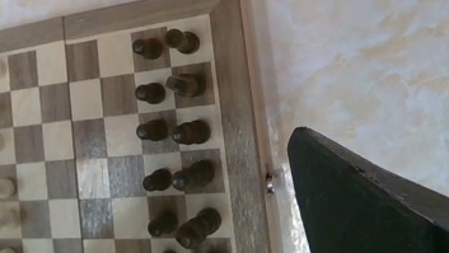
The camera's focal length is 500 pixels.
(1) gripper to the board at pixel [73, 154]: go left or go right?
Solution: left
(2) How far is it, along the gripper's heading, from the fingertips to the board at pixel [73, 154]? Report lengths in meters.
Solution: about 0.123 meters
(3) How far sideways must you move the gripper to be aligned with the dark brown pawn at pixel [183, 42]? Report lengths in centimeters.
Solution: right by 2.5 centimeters
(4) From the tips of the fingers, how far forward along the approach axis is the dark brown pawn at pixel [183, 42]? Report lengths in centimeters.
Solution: about 15.3 centimeters
